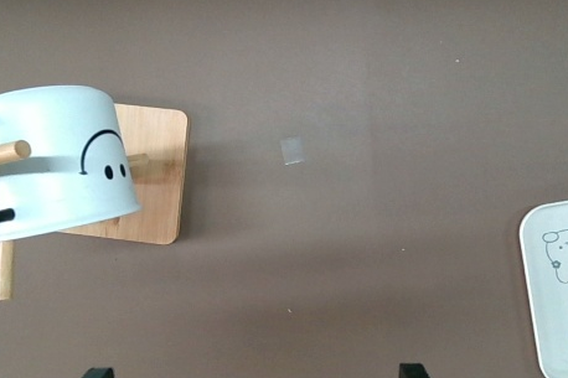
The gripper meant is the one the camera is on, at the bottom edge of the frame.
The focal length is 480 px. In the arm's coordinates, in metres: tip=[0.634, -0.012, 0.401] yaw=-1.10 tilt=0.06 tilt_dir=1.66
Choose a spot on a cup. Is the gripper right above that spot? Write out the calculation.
Cup: pixel (72, 182)
Going straight down, the gripper lands at: (302, 225)
Offset right in the image ≈ -0.129 m
Offset up in the image ≈ 0.064 m
Image right, in the arm's axes = (cos(yaw), sin(yaw)) = (cos(-1.10), sin(-1.10)) = (0.454, -0.891)
Image up, in the arm's axes = (-sin(yaw), cos(yaw)) = (0.891, 0.454)
Move = offset right · image right + offset up · image up = -0.129 · (0.454, -0.891) + 0.064 · (0.891, 0.454) = (-0.002, 0.144) m
Target = tip + move = (0.634, -0.012) + (-0.002, 0.144) = (0.632, 0.132) m
Length of the move = √((-0.002)² + 0.144²) = 0.144 m
Lined up (within 0.02 m)? 0.144 ≥ 0.02, so no
